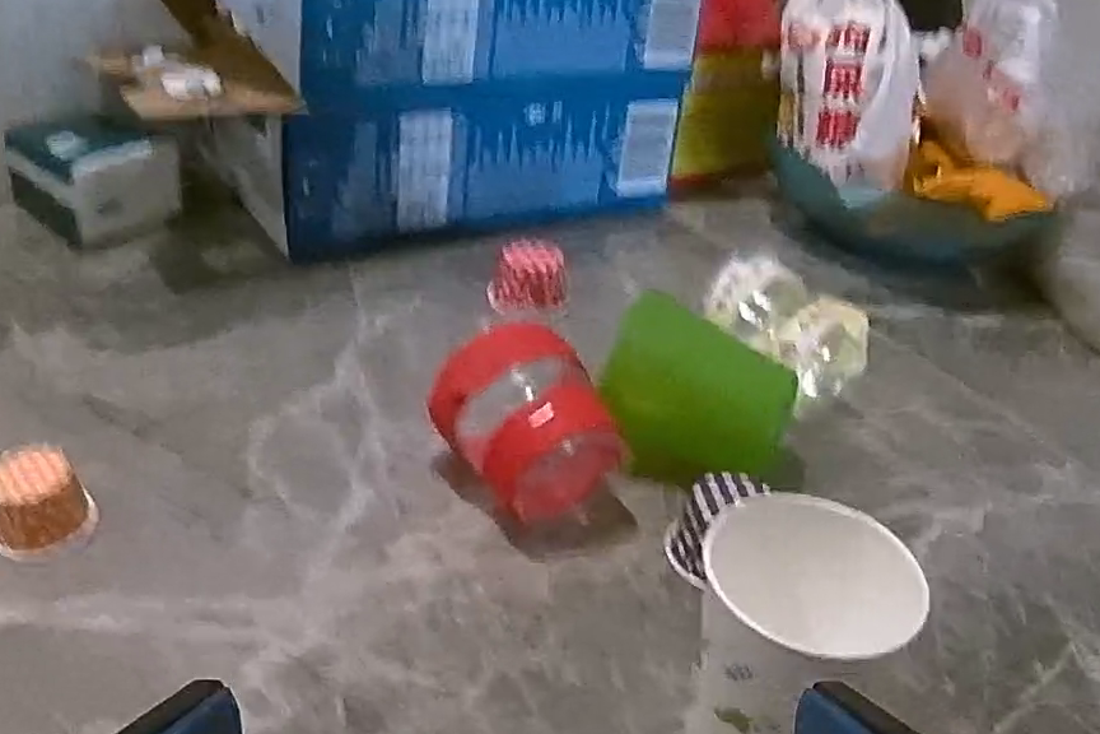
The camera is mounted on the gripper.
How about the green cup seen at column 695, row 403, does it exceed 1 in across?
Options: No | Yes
Yes

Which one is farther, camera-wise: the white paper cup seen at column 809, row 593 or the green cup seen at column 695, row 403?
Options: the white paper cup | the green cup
the green cup

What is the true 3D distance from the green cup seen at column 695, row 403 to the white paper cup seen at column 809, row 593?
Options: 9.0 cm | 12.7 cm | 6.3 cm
12.7 cm

